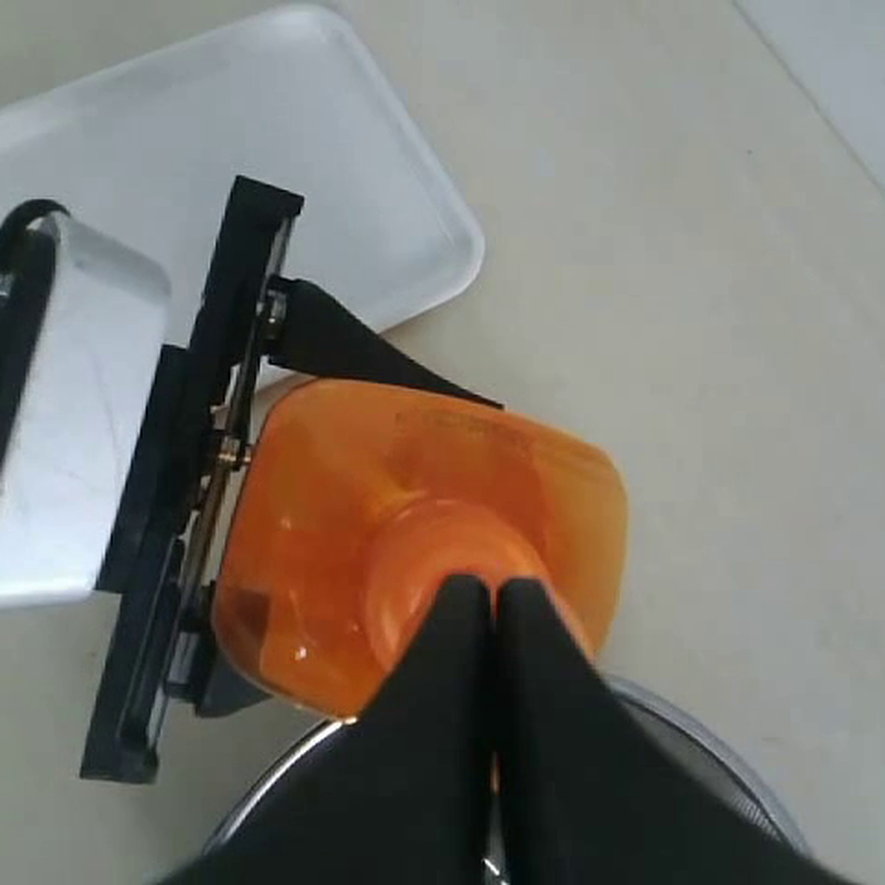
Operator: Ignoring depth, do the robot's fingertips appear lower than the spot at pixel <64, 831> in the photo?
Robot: No
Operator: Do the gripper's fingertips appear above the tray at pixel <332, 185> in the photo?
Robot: No
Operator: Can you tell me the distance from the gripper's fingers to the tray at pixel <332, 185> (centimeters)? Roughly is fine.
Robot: Roughly 35 centimeters
